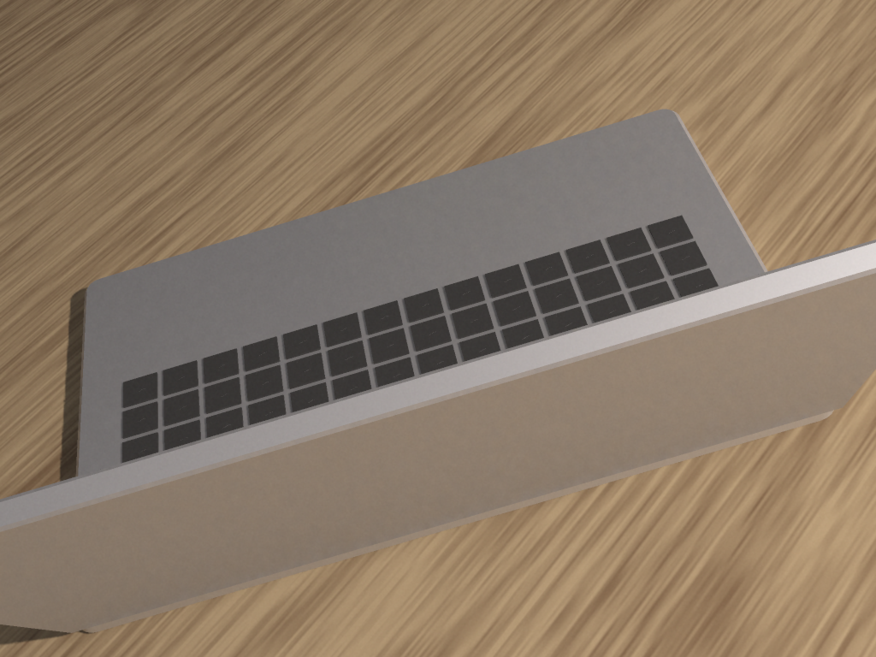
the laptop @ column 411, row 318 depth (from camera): 57.4 cm.
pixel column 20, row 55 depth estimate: 86.9 cm.
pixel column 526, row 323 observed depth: 55.4 cm.
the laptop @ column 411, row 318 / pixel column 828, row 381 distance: 20.2 cm.
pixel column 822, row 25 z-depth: 67.9 cm.
